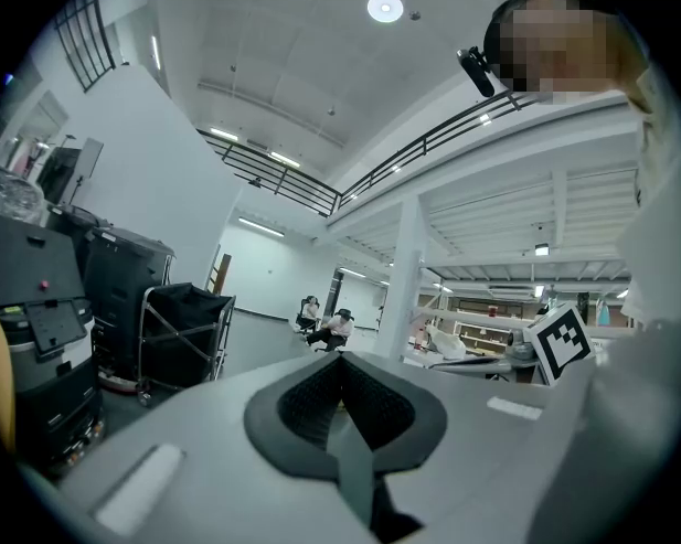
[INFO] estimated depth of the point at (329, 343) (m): 3.312
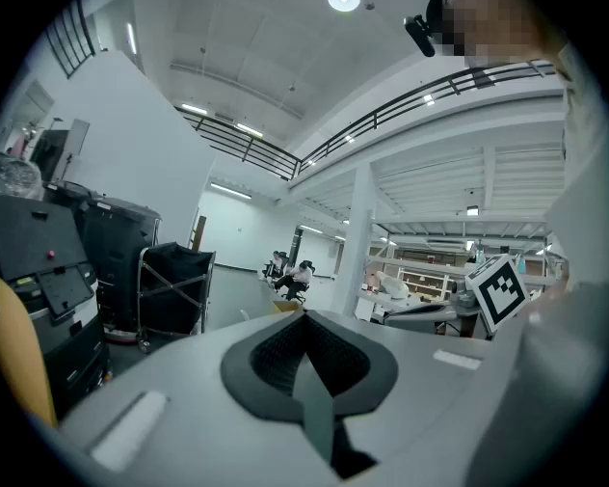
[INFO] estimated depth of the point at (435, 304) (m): 0.178
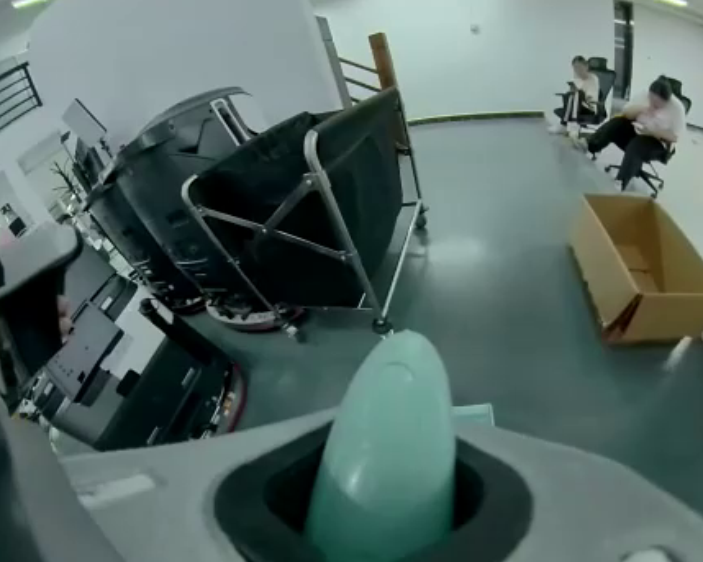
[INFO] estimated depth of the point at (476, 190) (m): 1.599
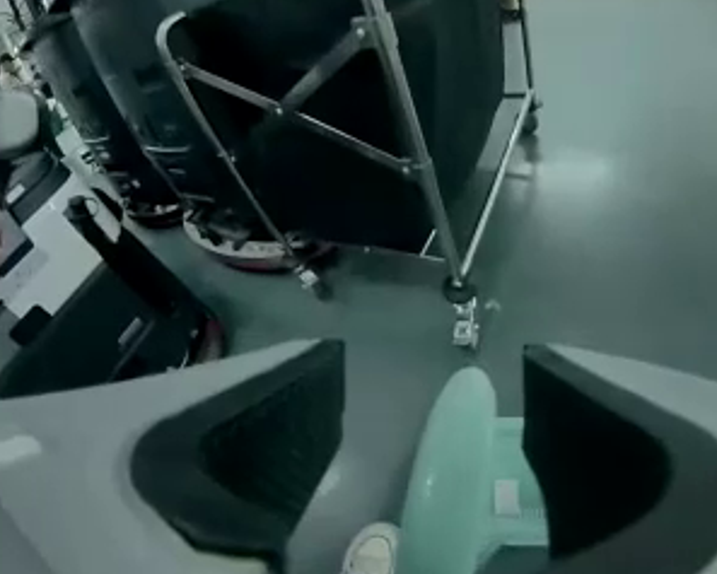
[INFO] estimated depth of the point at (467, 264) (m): 0.737
